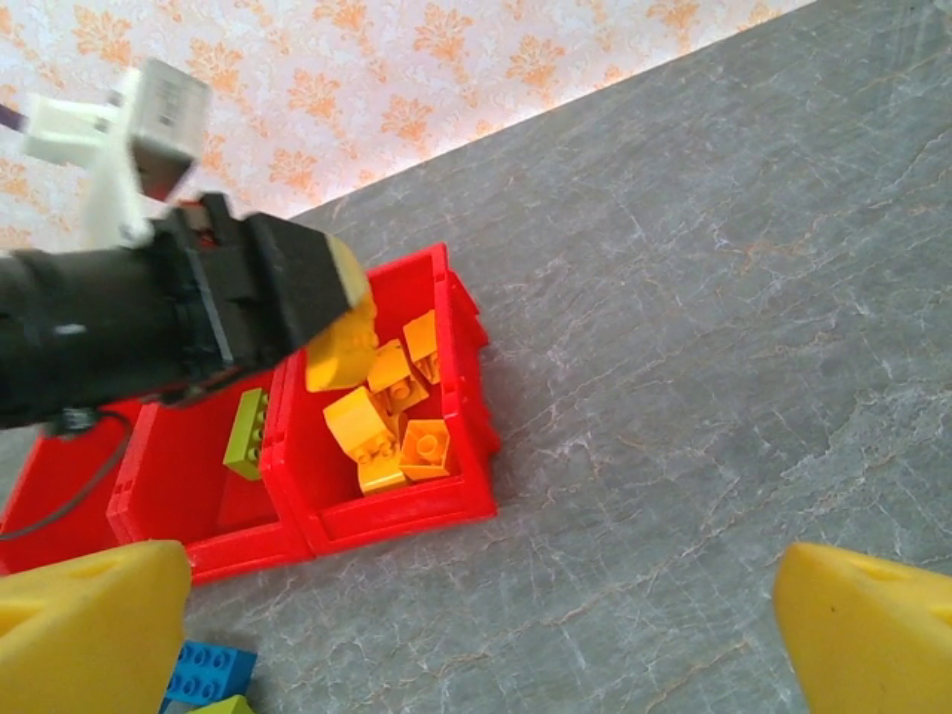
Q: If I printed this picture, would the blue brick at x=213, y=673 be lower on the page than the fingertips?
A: Yes
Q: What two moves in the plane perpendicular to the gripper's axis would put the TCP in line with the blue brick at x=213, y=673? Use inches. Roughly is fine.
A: Left: 6 in, then down: 10 in
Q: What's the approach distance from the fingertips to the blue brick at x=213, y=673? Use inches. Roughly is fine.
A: 6 in
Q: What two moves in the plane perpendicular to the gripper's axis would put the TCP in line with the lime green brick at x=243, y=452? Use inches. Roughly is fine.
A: Left: 7 in, then down: 7 in
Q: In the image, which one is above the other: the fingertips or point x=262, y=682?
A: The fingertips
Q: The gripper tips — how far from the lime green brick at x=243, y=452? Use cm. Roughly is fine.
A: 37 cm
